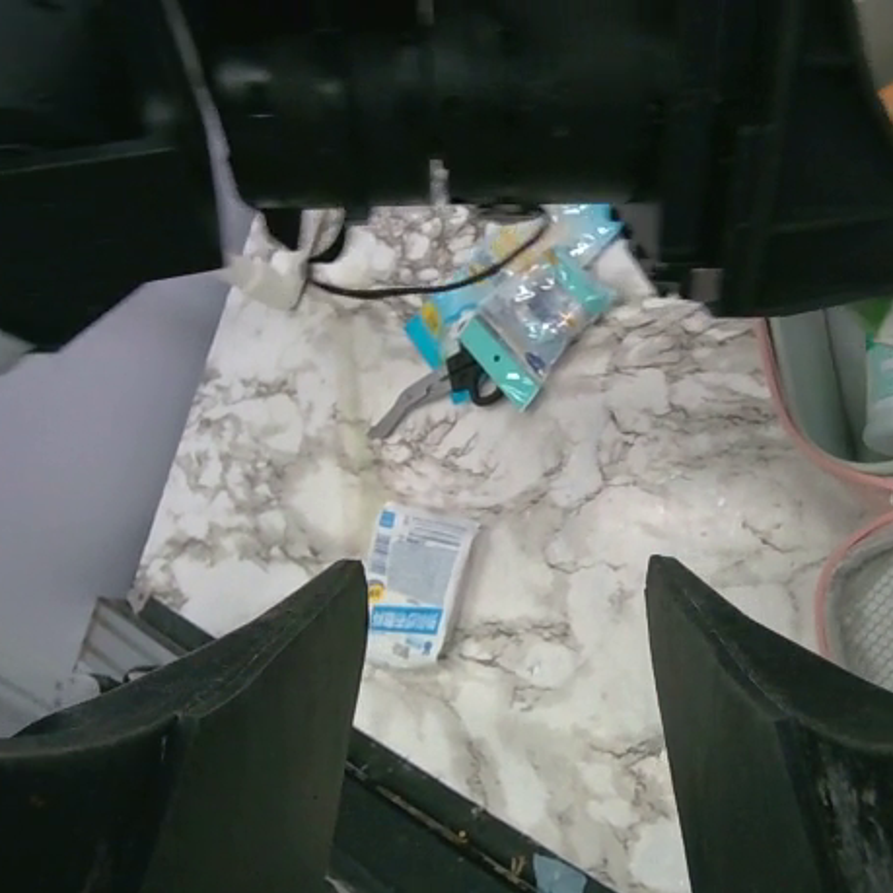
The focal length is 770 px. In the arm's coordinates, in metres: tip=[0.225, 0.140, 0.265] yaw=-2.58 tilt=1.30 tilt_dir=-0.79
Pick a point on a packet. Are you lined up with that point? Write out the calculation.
Packet: at (421, 549)
Where the gripper would land, going straight down: (868, 670)
Gap right in the image ≈ -0.264 m
Gap up in the image ≈ 0.094 m
Image right, in the arm's axes = (cos(yaw), sin(yaw)) = (cos(-2.58), sin(-2.58)) = (-0.846, -0.533)
Image up, in the arm's axes = (-sin(yaw), cos(yaw)) = (0.533, -0.846)
Move = gap right · image right + gap up · image up = -0.264 · (-0.846, -0.533) + 0.094 · (0.533, -0.846) = (0.273, 0.061) m
Target = tip + move = (0.225, 0.140) + (0.273, 0.061) = (0.498, 0.201) m
Length of the move = √(0.273² + 0.061²) = 0.280 m
Lined up (within 0.02 m)? 0.280 ≥ 0.02, so no
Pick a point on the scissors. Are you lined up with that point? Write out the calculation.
Scissors: at (460, 374)
Where the gripper would land, going straight down: (868, 670)
Gap right in the image ≈ -0.234 m
Gap up in the image ≈ 0.214 m
Image right, in the arm's axes = (cos(yaw), sin(yaw)) = (cos(-2.58), sin(-2.58)) = (-0.846, -0.533)
Image up, in the arm's axes = (-sin(yaw), cos(yaw)) = (0.533, -0.846)
Move = gap right · image right + gap up · image up = -0.234 · (-0.846, -0.533) + 0.214 · (0.533, -0.846) = (0.312, -0.056) m
Target = tip + move = (0.225, 0.140) + (0.312, -0.056) = (0.537, 0.084) m
Length of the move = √(0.312² + (-0.056)²) = 0.317 m
Lined up (within 0.02 m)? 0.317 ≥ 0.02, so no
